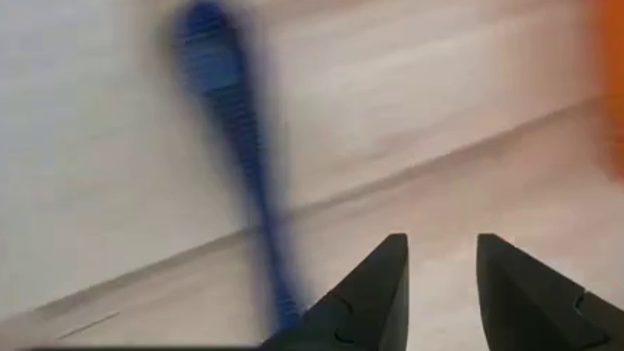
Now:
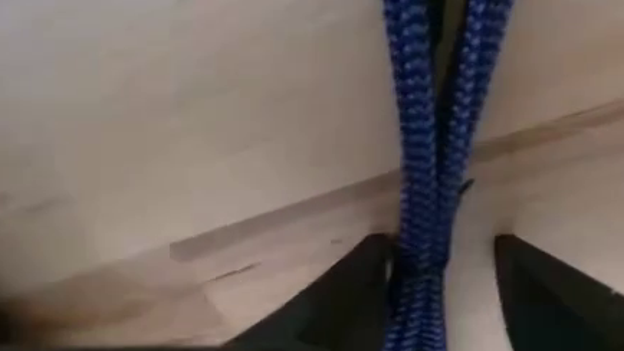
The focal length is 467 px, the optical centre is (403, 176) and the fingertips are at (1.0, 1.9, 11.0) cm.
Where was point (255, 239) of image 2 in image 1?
[115, 294]
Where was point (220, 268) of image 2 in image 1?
[79, 322]
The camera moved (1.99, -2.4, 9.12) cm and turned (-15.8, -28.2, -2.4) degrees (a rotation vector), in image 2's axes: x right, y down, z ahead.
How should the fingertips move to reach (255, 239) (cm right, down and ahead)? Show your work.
Same point in image 1: (115, 294)
Lens distortion: small
Without the rotation = (115, 294) rotated by (15.8, 28.2, 2.4) degrees = (378, 147)
Disparity in x = 378 - 255 = 123 px
Pixels from centre = 378 - 403 = -25 px
Depth = (focal length * move right - pixels from centre * move ahead) / disparity = (467 * 1.99 - (-25) * 9.12) / 123 = (929.33 - (-228)) / 123 = 1157.33 / 123 = 9.4 cm
Right of the camera = (x - centre x) * depth / focal length = (255 - 403) * 9.4 / 467 = -3.0 cm
Down from the camera = (y - centre y) * depth / focal length = (239 - 176) * 9.4 / 467 = 1.3 cm
From the fingertips = (right, down, depth) - fingertips = (-3.0, 1.3, 9.4) - (1.0, 1.9, 11.0) = (-4.0, -0.6, -1.6) cm
Would closing now pinch that exact spot? maybe
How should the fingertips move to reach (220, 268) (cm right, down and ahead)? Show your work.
Same point in image 1: (79, 322)
Lens distortion: small
Without the rotation = (79, 322) rotated by (15.8, 28.2, 2.4) degrees = (354, 167)
Disparity in x = 354 - 220 = 134 px
Pixels from centre = 354 - 403 = -49 px
Depth = (focal length * move right - pixels from centre * move ahead) / disparity = (467 * 1.99 - (-49) * 9.12) / 134 = (929.33 - (-446.88)) / 134 = 1376.21 / 134 = 10.3 cm
Right of the camera = (x - centre x) * depth / focal length = (220 - 403) * 10.3 / 467 = -4.0 cm
Down from the camera = (y - centre y) * depth / focal length = (268 - 176) * 10.3 / 467 = 2.0 cm
From the fingertips = (right, down, depth) - fingertips = (-4.0, 2.0, 10.3) - (1.0, 1.9, 11.0) = (-5.0, 0.1, -0.7) cm
Would closing now pinch that exact spot? no
